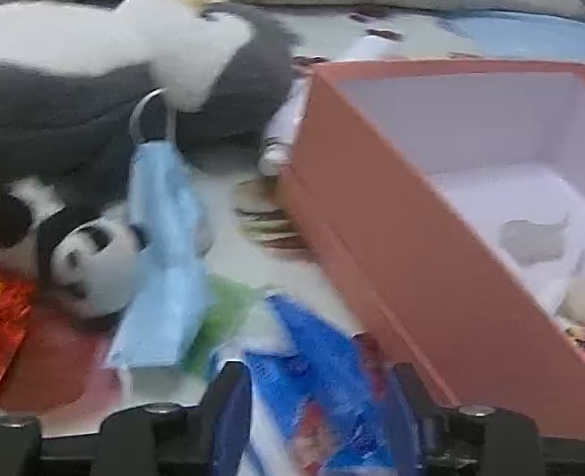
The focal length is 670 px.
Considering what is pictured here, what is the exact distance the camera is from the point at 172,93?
0.478m

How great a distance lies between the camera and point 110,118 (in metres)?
0.444

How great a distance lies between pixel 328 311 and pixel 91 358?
0.162m

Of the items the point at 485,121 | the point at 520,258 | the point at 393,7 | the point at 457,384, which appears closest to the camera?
the point at 457,384

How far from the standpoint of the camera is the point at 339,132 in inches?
17.03

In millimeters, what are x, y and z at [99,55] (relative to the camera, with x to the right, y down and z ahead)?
(-136, -126, 442)

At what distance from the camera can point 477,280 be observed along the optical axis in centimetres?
34.1

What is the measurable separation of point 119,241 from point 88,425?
0.350 ft

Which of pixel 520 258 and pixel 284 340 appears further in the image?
pixel 520 258

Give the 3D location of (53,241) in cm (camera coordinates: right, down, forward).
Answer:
(-13.9, 0.2, 37.4)

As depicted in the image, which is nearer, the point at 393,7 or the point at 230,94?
the point at 230,94

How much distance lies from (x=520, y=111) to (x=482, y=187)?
0.267 ft

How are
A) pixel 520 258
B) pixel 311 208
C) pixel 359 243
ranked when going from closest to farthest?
pixel 359 243 → pixel 311 208 → pixel 520 258

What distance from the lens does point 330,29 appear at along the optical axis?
77.5cm

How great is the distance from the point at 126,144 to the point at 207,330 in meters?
0.148

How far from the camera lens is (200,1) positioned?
49.8cm

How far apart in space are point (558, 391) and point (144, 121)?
0.328m

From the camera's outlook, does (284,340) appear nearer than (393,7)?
Yes

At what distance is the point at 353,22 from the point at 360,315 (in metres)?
0.480

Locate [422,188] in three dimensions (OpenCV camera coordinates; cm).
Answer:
(7.3, -2.8, 36.9)

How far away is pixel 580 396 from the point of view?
287mm

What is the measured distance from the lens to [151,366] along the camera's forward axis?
1.247ft

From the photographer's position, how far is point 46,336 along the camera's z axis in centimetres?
37.9
